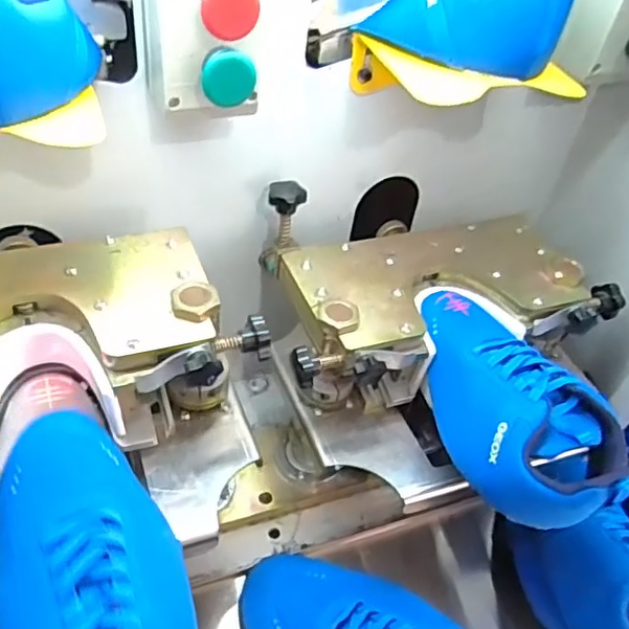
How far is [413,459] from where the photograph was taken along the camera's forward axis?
57.5 centimetres

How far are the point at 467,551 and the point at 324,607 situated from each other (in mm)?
317

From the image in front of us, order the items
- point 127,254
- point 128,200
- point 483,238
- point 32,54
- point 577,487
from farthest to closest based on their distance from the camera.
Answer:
1. point 483,238
2. point 128,200
3. point 127,254
4. point 577,487
5. point 32,54

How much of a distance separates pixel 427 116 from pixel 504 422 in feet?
1.021

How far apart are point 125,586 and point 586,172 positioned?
0.656 metres

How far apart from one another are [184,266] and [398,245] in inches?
9.48

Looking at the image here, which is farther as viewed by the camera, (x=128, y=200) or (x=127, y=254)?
(x=128, y=200)

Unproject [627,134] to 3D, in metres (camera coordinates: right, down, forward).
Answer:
(0.323, -0.185, 0.684)

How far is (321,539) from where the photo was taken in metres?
0.665

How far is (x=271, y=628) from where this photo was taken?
552 millimetres

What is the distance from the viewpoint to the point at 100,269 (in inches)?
19.39

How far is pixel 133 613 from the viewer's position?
35.9 centimetres

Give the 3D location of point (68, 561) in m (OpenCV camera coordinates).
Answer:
(-0.155, 0.156, 0.371)

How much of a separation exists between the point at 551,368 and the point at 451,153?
0.277 metres

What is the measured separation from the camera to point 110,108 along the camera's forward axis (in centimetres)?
50.3

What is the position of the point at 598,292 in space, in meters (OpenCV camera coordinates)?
(0.288, -0.021, 0.658)

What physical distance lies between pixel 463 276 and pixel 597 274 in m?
0.204

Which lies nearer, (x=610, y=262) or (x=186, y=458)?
(x=186, y=458)

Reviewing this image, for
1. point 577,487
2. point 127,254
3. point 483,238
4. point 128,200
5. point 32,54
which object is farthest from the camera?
point 483,238

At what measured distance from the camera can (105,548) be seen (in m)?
0.381

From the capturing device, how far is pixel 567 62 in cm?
60.7

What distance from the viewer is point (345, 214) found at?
2.256 ft

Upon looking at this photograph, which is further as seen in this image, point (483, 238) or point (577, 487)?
point (483, 238)
